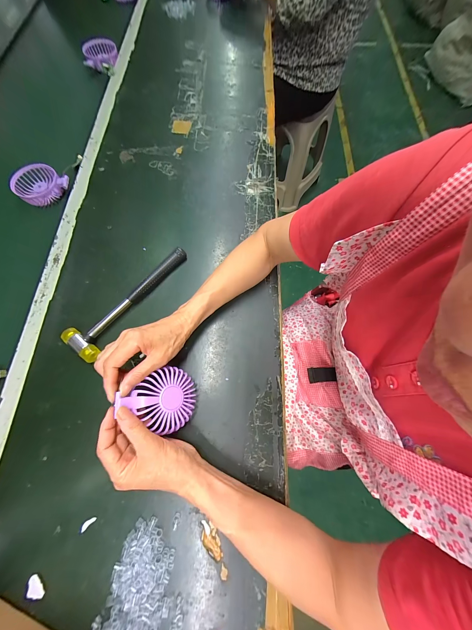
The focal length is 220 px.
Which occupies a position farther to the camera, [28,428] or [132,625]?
[28,428]

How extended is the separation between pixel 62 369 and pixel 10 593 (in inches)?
10.34

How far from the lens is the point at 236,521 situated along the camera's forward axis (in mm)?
247

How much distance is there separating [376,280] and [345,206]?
0.076 metres

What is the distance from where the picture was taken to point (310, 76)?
794 millimetres

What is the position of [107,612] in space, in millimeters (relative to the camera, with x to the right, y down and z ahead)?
(-152, 351, 262)

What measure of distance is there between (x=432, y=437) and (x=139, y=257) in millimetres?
474

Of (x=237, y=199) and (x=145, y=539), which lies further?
(x=237, y=199)

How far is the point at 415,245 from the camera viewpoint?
0.166 metres

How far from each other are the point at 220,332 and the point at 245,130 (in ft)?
1.695

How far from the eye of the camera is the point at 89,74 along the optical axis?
0.647m

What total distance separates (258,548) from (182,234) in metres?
0.478

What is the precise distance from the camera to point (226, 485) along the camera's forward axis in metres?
0.266

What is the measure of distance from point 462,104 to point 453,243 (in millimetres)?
2443

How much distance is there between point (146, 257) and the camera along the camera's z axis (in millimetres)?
419

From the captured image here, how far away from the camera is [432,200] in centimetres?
14.7

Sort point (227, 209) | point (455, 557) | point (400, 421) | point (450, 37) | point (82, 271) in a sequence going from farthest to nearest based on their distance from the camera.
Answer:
point (450, 37), point (227, 209), point (82, 271), point (400, 421), point (455, 557)

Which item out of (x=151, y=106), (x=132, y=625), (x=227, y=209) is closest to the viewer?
(x=132, y=625)

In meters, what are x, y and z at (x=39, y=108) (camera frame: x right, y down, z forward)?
(-0.582, -0.612, 0.667)

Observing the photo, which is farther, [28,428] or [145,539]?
[28,428]

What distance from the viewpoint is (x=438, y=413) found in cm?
17.5

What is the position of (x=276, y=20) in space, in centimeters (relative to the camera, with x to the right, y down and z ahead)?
(13.8, -99.6, 74.1)

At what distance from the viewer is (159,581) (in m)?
0.270
